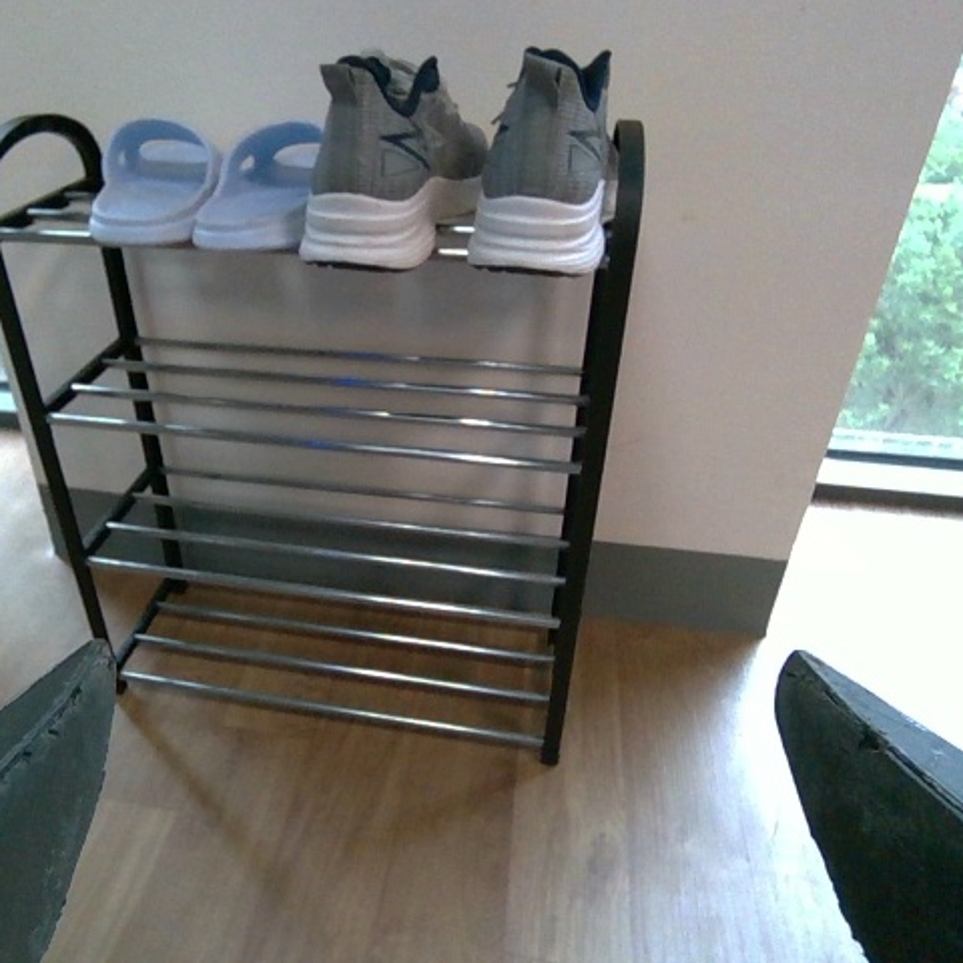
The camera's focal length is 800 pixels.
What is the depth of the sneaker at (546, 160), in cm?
49.5
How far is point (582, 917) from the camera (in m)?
0.677
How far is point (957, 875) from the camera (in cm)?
7.2
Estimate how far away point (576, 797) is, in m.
0.775
